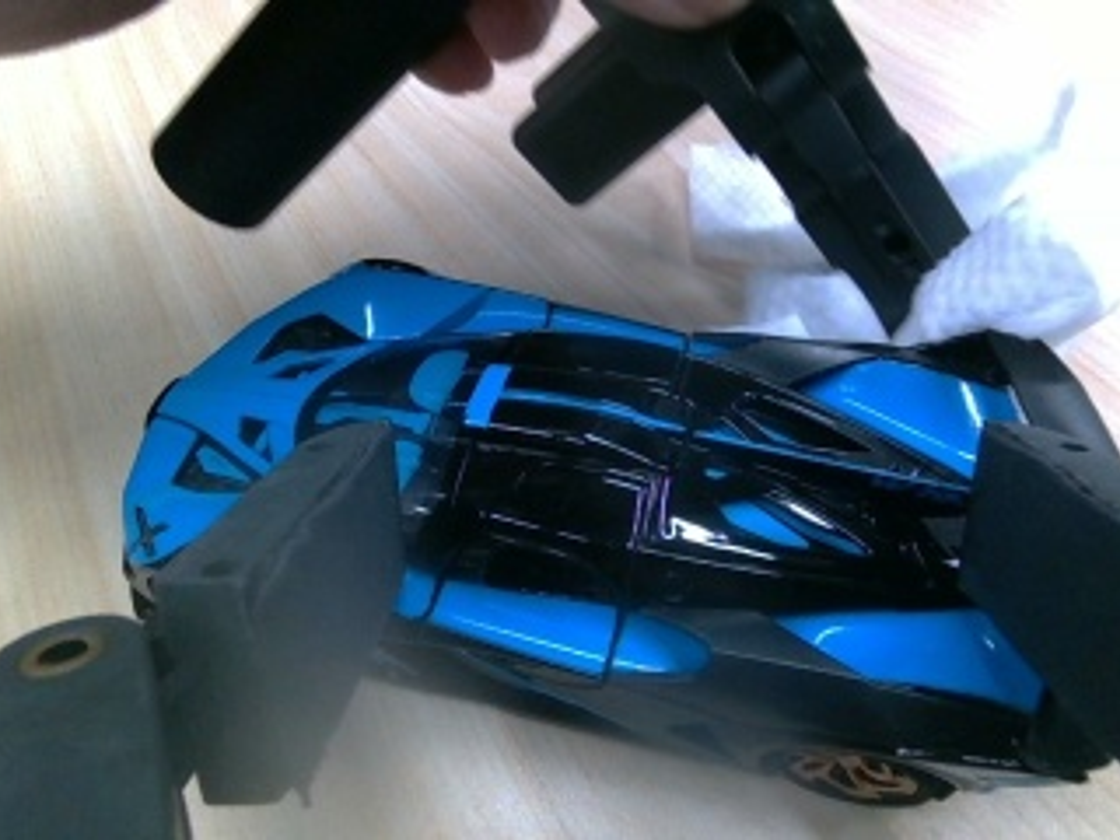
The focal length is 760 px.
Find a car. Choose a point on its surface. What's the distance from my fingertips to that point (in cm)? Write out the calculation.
Where the fingertips would meet: at (674, 463), depth ≈ 11.2 cm
Car: at (684, 498), depth ≈ 10.0 cm
Forward = object depth − fingertip depth = 10.0 − 11.2 = -1.2 cm
Right of the fingertips ≈ 0.0 cm
Down from the fingertips ≈ 0.4 cm
Total distance = √(forward² + right² + down²) = √((-1.2)² + 0.0² + 0.4²) = 1.3 cm
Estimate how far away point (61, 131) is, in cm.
21.1
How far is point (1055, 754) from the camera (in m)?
0.077
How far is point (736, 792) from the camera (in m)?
0.108
